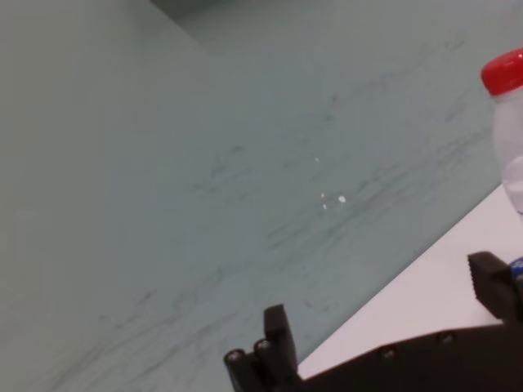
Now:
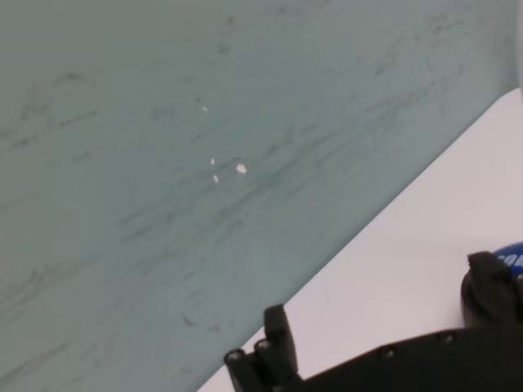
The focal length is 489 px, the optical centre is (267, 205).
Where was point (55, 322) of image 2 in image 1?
[230, 298]
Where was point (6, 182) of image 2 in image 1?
[204, 213]
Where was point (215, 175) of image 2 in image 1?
[324, 204]
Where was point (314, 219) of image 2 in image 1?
[395, 234]
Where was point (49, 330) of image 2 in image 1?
[226, 302]
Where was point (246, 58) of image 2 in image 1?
[345, 123]
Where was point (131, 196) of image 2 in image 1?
[272, 220]
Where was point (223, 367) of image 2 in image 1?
[331, 336]
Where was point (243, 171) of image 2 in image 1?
[343, 200]
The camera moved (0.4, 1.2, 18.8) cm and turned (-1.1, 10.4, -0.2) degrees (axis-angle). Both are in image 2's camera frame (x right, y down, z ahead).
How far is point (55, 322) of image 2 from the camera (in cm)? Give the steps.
In image 1: (230, 298)
Lens distortion: small
With the camera's turn undone = (230, 298) rotated by (1.1, -10.4, 0.2) degrees = (138, 291)
Disparity in x = 138 - 55 = 83 px
Pixels from centre = 138 - 267 = -129 px
Depth = (focal length · move right - pixels from centre · move ahead) / disparity = (489 · 0.4 - (-129) · 18.8) / 83 = (195.6 - (-2425.2)) / 83 = 2620.8 / 83 = 31.6 cm
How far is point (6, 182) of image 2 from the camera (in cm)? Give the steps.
In image 1: (204, 213)
Lens distortion: small
With the camera's turn undone = (204, 213) rotated by (1.1, -10.4, 0.2) degrees = (111, 203)
Disparity in x = 111 - 6 = 105 px
Pixels from centre = 111 - 267 = -156 px
Depth = (focal length · move right - pixels from centre · move ahead) / disparity = (489 · 0.4 - (-156) · 18.8) / 105 = (195.6 - (-2932.8)) / 105 = 3128.4 / 105 = 29.8 cm
